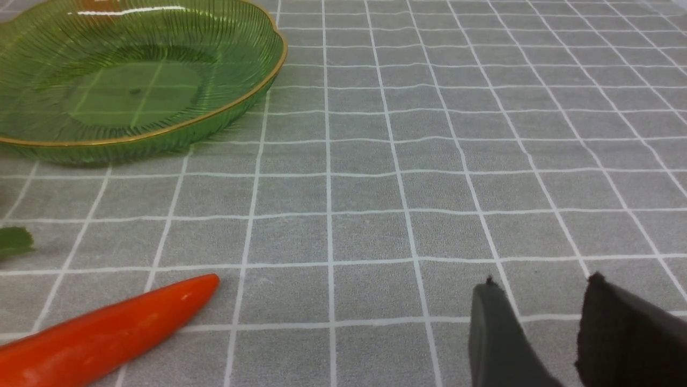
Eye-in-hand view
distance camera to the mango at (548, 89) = No mango visible
3D dist the spot at pixel (164, 317) to the spot at pixel (151, 66) = 27.7cm
the spot at pixel (482, 170) distance to camera = 33.5cm
the red-orange vegetable at (107, 328) camera depth = 21.1cm
